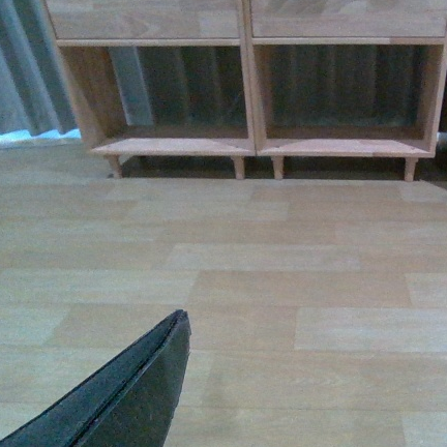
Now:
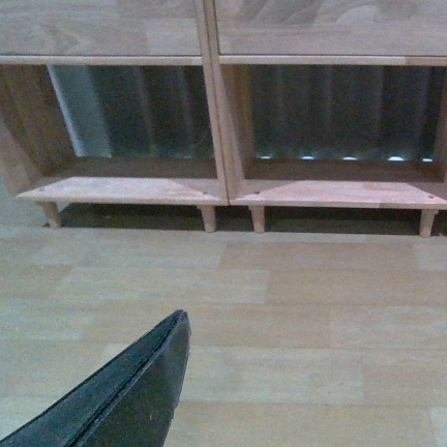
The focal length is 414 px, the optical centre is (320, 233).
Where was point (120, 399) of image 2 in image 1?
on the gripper
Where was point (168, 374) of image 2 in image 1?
on the gripper
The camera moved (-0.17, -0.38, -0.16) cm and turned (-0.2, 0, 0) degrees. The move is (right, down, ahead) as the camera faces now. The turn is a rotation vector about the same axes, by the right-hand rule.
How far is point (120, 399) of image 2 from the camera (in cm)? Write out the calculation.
In image 1: it moves with the camera, so can't triangulate
Depth ~ 7.1 cm
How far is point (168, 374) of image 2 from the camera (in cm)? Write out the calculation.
In image 1: it moves with the camera, so can't triangulate
Depth ~ 8.7 cm
